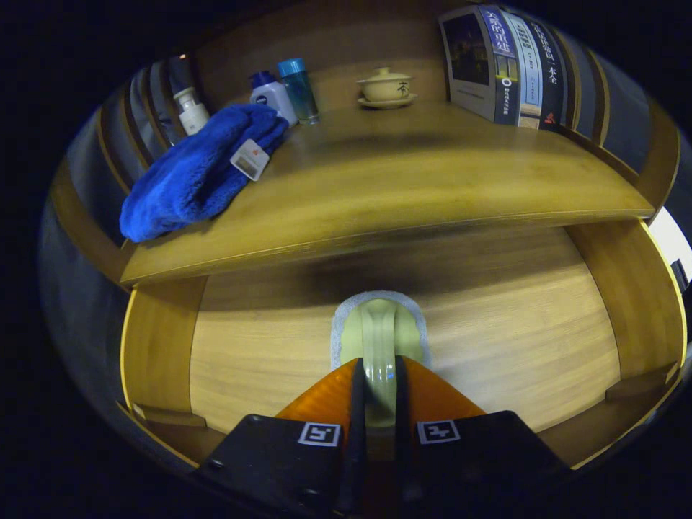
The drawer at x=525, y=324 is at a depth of 16.1 centimetres.
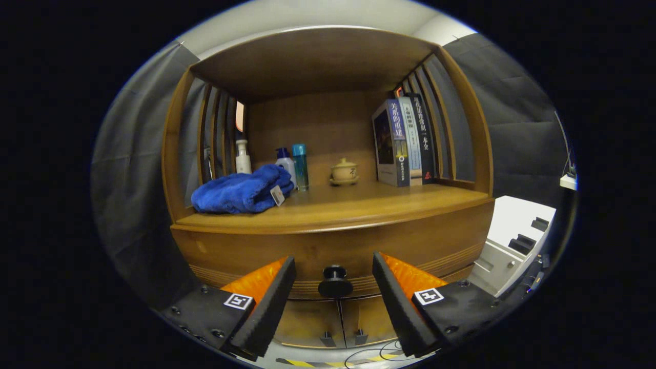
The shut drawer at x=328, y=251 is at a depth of 19.2 centimetres.
